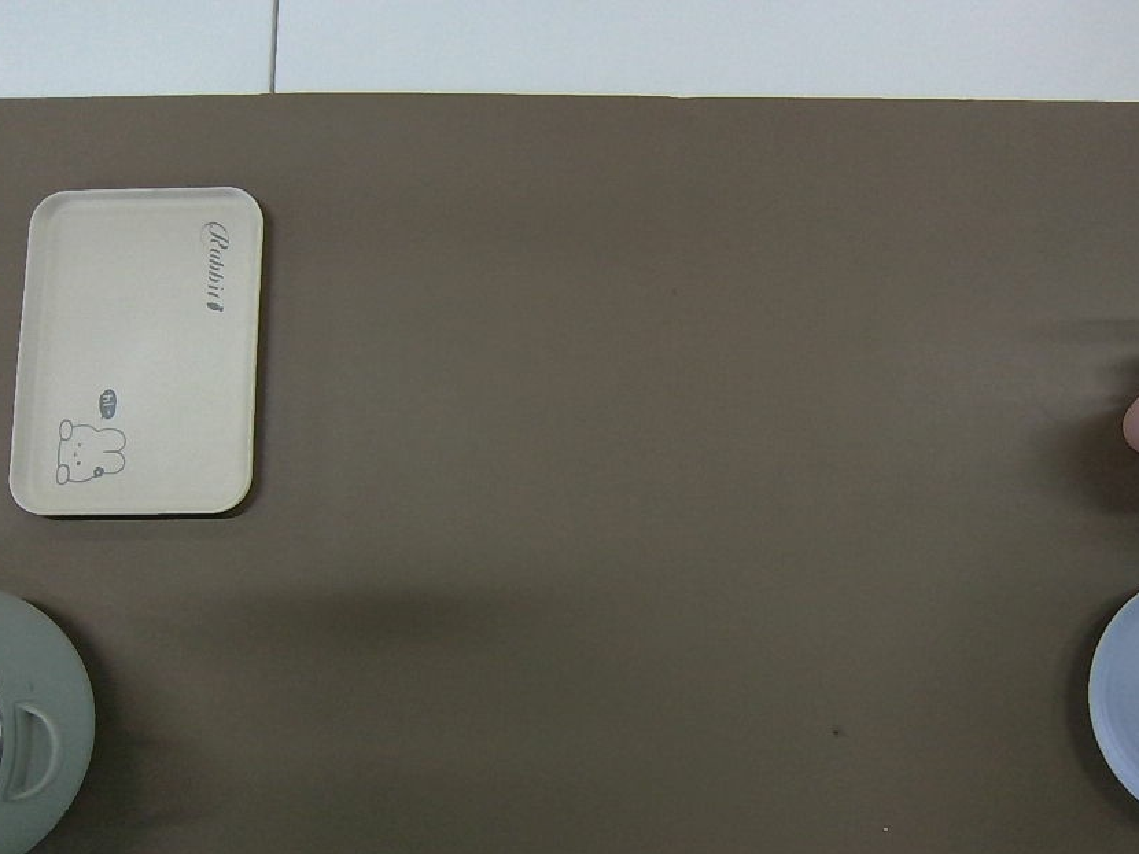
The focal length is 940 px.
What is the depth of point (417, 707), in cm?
83.9
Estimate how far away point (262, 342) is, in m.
0.869
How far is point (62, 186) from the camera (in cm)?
88.8
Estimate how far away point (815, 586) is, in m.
0.848
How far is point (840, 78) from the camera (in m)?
0.906
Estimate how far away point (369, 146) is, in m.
0.893
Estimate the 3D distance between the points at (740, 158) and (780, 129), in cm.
4.7
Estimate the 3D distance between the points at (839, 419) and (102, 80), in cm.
78.3
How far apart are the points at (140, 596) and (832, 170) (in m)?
0.748
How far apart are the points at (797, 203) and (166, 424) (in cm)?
61.8
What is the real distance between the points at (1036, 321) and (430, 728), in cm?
66.8
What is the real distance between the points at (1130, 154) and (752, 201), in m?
0.360
